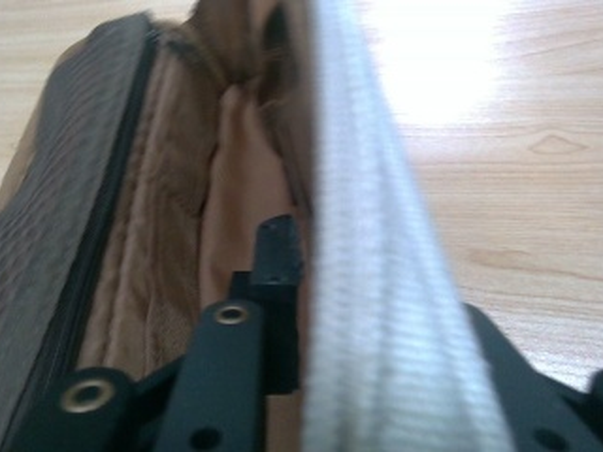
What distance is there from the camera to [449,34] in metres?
0.228

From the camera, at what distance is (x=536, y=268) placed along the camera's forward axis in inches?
5.73

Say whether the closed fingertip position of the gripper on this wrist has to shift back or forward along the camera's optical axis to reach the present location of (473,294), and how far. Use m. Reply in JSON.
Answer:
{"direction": "forward", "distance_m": 0.030}

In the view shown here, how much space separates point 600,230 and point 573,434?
12.6cm

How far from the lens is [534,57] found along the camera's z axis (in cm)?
20.8

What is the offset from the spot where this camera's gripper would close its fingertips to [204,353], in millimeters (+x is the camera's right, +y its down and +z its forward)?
(-19, 14, -49)

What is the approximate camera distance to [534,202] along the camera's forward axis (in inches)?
6.33

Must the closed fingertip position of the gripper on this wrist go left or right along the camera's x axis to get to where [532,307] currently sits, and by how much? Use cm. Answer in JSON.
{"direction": "right", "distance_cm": 7.2}

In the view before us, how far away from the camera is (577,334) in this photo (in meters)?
0.132

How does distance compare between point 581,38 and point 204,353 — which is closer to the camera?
point 204,353

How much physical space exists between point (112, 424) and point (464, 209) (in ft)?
0.476

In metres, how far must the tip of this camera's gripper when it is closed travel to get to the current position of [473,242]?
0.073

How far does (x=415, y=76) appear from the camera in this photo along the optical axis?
0.694 ft

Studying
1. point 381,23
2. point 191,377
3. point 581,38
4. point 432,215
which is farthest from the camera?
point 381,23

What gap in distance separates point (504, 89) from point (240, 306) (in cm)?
18.0

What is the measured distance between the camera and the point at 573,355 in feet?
0.422

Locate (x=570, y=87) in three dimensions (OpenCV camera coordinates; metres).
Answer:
(0.124, -0.064, 0.193)

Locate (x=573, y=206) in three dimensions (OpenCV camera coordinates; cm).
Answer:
(10.2, -0.7, 15.8)

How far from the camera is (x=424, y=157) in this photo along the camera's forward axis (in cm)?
18.0

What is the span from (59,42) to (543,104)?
0.308 meters

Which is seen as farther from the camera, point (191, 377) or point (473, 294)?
point (473, 294)

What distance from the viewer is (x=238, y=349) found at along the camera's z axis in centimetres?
6.6

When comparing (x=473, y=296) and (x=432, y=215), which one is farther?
(x=432, y=215)

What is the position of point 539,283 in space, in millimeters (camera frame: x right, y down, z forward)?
(81, 20, 143)

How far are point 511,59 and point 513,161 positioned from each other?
0.070 metres

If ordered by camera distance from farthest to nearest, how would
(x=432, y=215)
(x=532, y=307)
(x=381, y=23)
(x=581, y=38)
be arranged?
(x=381, y=23), (x=581, y=38), (x=432, y=215), (x=532, y=307)

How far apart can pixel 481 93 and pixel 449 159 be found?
1.82 inches
